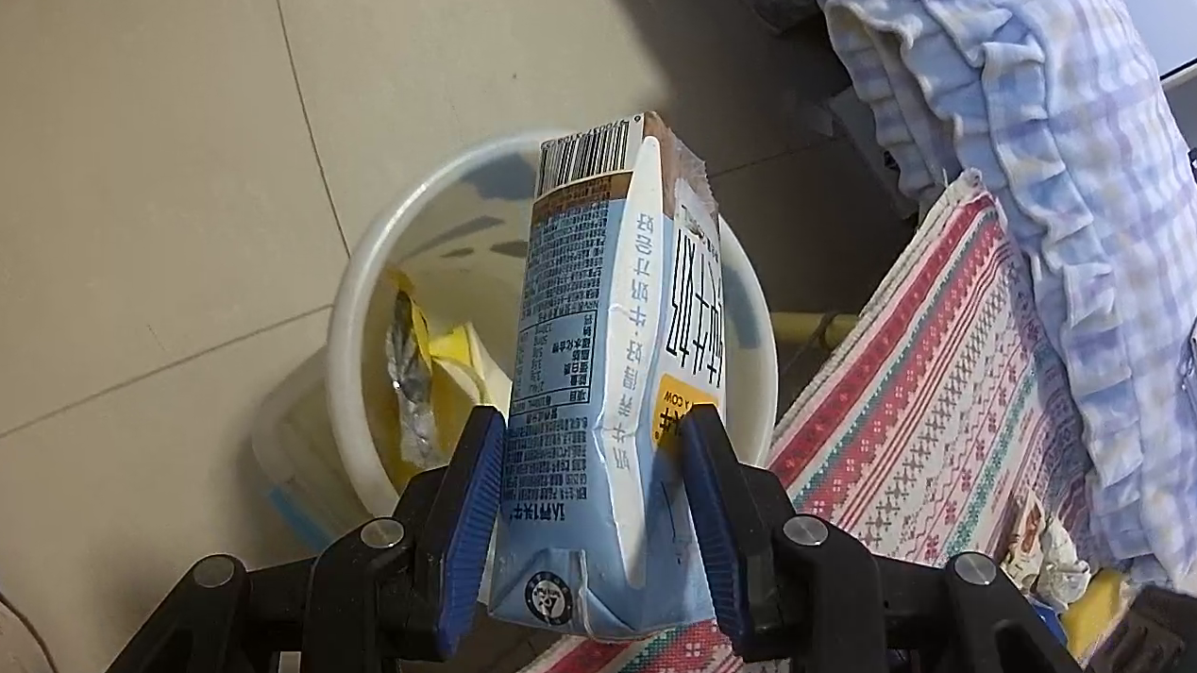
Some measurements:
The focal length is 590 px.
Quick check: is the light blue milk carton at pixel (x=605, y=355) more than 0.03 meters wide?
[1] No
[2] Yes
Answer: 2
Measured against the white trash bin at pixel (x=388, y=241), does the light blue milk carton at pixel (x=605, y=355) sit left or right in the frame?
[1] left
[2] right
Answer: 2
Look at the light blue milk carton at pixel (x=605, y=355). Is the white trash bin at pixel (x=388, y=241) closer to the camera than that, or farther?
[1] closer
[2] farther
Answer: 2
